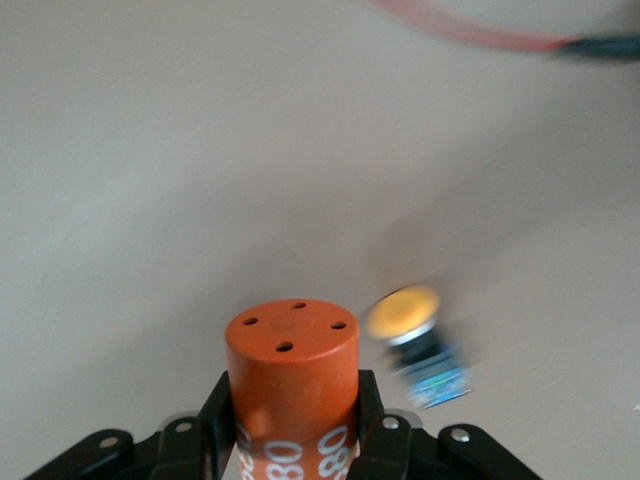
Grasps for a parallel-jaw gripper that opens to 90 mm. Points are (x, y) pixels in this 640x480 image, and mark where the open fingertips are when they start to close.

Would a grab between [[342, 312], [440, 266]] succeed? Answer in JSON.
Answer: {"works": false, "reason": "slips"}

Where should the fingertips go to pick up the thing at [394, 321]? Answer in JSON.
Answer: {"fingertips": [[358, 314], [468, 368]]}

